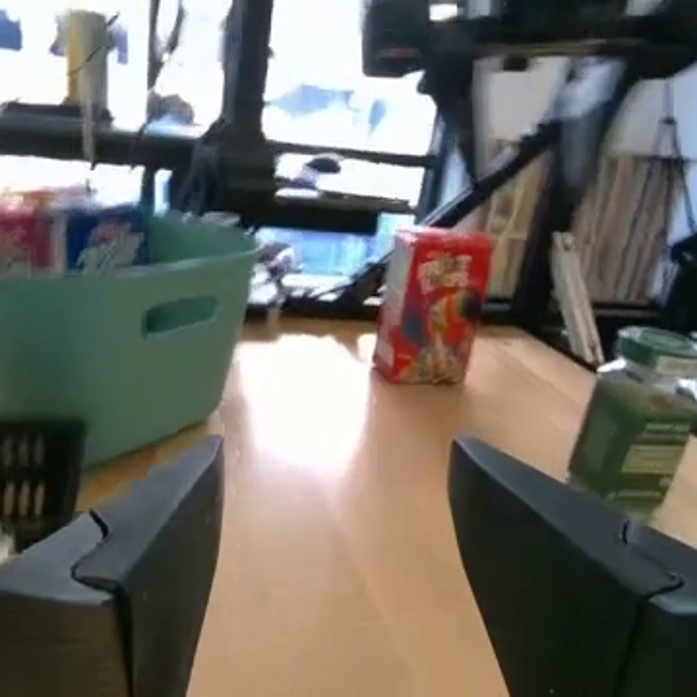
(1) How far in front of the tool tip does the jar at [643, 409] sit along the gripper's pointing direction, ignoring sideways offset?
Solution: 217 mm.
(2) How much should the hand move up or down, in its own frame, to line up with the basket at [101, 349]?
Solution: Move the gripper 51 mm down.
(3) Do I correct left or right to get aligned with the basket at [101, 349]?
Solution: Left!
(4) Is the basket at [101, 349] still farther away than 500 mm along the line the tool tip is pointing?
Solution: No.
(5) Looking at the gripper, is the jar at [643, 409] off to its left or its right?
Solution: Should be right.
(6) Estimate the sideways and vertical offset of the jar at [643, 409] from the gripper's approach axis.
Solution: It's 191 mm right and 90 mm down.
